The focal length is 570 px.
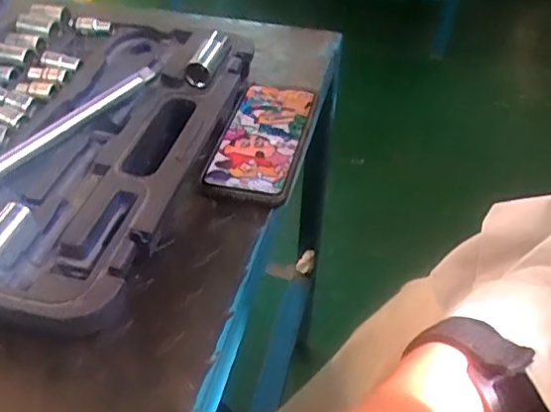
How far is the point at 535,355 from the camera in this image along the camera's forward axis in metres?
0.244

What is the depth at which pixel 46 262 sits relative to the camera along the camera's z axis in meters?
0.394

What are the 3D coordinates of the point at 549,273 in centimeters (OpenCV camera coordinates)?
(13.8, 3.4, 28.7)

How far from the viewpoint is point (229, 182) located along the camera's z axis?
0.478 meters

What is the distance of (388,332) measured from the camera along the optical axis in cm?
38.6

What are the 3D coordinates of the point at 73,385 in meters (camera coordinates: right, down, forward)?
(-0.127, 0.113, 0.359)

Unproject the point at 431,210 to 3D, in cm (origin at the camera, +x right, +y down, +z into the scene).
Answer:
(46.0, 1.3, 167.5)

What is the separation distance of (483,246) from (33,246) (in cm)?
29.2

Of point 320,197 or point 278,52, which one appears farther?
point 320,197

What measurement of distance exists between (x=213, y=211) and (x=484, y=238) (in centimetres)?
22.6

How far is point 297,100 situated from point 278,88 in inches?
1.23

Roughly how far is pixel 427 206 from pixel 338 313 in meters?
0.599

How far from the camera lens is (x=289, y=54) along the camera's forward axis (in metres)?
0.636

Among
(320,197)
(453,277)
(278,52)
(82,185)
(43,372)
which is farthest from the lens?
(320,197)

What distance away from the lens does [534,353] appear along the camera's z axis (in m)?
0.243

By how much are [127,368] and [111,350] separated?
2.0 centimetres

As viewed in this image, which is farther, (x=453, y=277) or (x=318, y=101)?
(x=318, y=101)

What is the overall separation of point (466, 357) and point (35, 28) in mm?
517

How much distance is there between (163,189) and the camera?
431mm

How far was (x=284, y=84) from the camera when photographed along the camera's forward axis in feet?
1.947

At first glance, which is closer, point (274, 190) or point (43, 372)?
point (43, 372)

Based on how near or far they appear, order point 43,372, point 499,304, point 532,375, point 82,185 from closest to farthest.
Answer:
point 532,375 < point 499,304 < point 43,372 < point 82,185

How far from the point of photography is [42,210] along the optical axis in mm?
416
